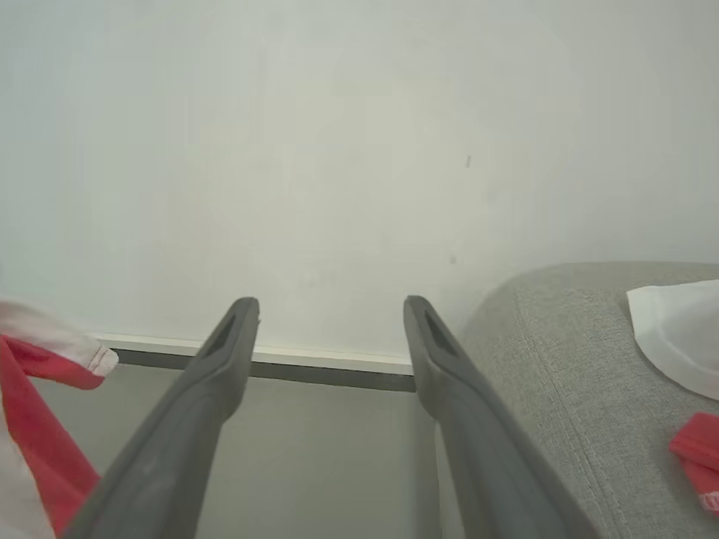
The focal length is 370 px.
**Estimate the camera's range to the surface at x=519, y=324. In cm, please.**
about 27.6 centimeters

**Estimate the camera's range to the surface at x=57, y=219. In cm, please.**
about 51.3 centimeters

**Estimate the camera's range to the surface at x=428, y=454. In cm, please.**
about 50.2 centimeters

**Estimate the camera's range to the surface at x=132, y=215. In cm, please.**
about 49.6 centimeters

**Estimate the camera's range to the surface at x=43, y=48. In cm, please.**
about 40.8 centimeters

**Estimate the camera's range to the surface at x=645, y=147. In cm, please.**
about 39.4 centimeters

